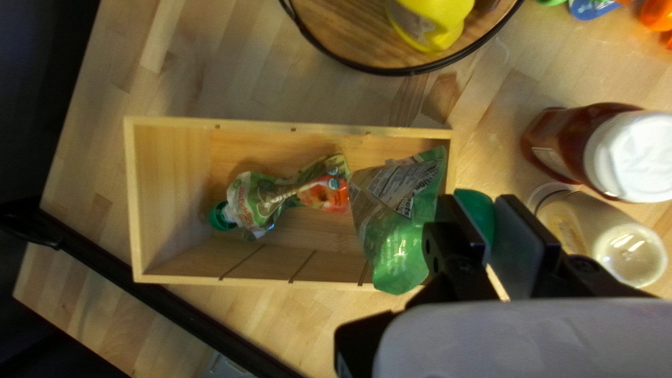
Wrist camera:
Q1. Need to know if pixel 360,39 is further from the camera than pixel 142,49. Return a boolean.
A1. false

Q2. How far does pixel 179,100 lie from the point of view of this shot, in inches? A rough figure will do.
A2. ~17 inches

Q3. Figure out whether pixel 664,188 or pixel 544,94 is nearer the camera.
A3. pixel 664,188

Q4. Straight-line distance, pixel 142,49 to pixel 360,39, in inches? A rough figure will do.
A4. ~10 inches

Q5. What distance separates pixel 624,269 from the camera, in inches? A rough figure will do.
A5. ~9 inches

Q6. Depth estimate for pixel 27,76, please. Measure in inches. A rough figure will do.
A6. ~22 inches

Q7. What is the direct line distance between pixel 664,188 and pixel 179,100, in inches? A rough figure will do.
A7. ~17 inches

